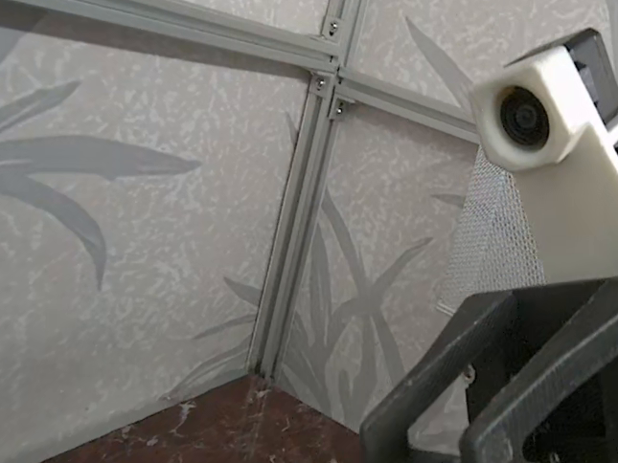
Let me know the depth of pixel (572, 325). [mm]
approx. 168 mm
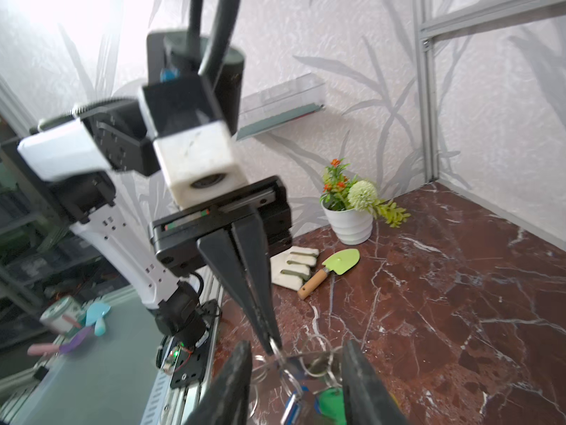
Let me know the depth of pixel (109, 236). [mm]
approx. 413 mm
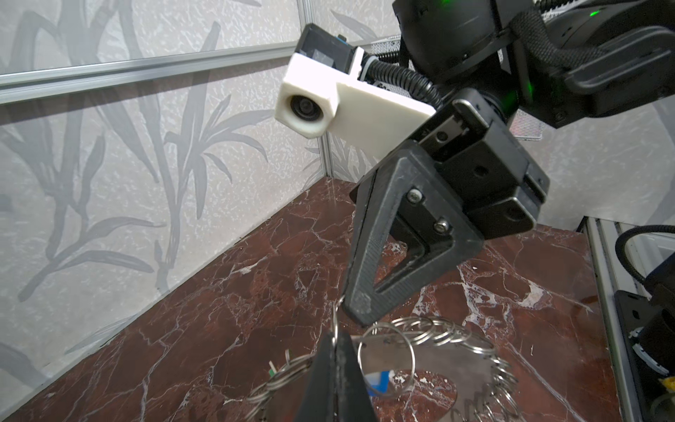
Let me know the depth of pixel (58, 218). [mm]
approx. 386 mm
